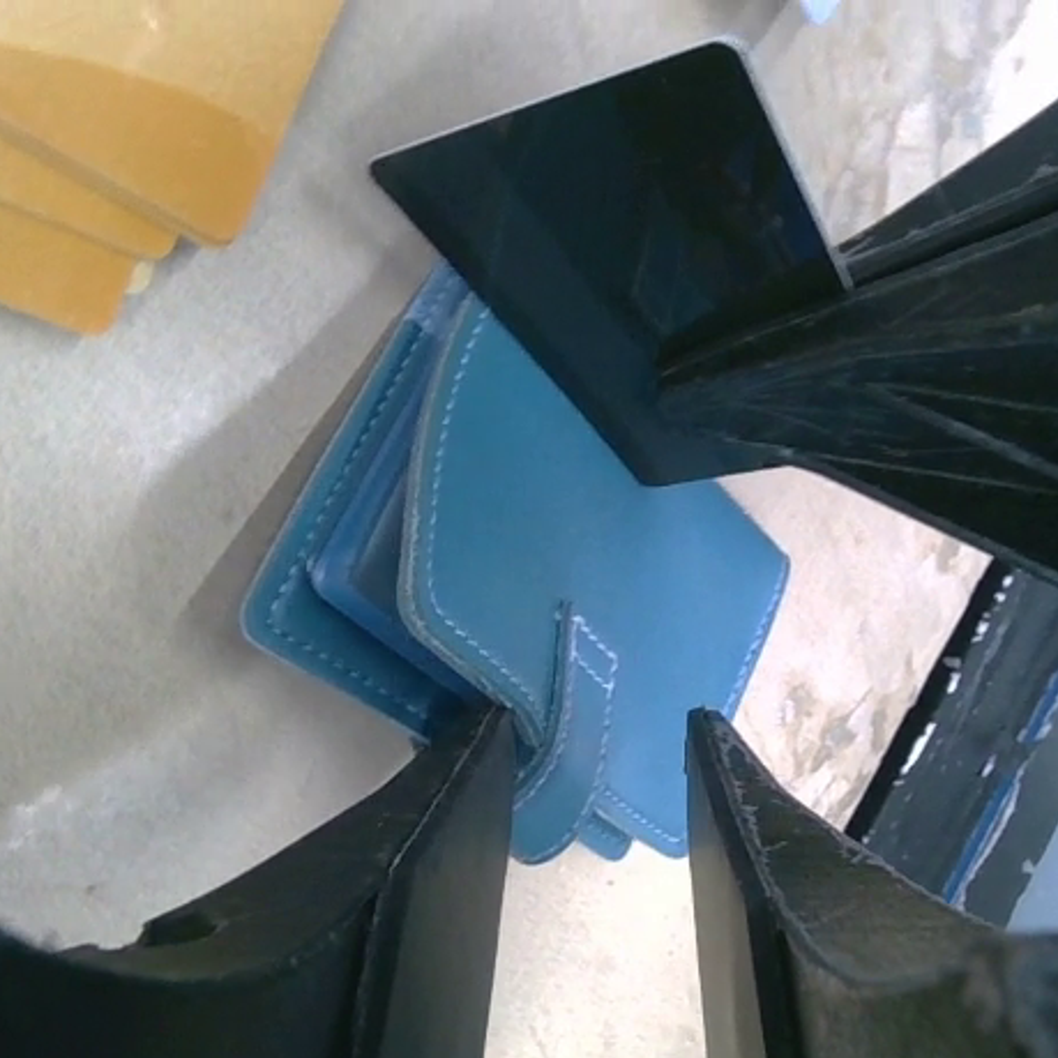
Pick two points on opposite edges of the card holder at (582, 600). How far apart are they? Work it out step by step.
Real size ≈ 5.8 cm
Edge pixels: (419, 736), (629, 476)
Size in pixels = sqrt((629 - 419)^2 + (736 - 476)^2) = 334 px
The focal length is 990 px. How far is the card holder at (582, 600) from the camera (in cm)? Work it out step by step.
Distance from the camera = focal length * real size / size in pixels = 990 * 5.8 / 334 = 17.2 cm
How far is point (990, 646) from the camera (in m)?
0.321
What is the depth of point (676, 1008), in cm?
25.8
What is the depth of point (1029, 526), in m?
0.155
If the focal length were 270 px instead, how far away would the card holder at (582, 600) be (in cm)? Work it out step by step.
Distance from the camera = focal length * real size / size in pixels = 270 * 5.8 / 334 = 4.7 cm
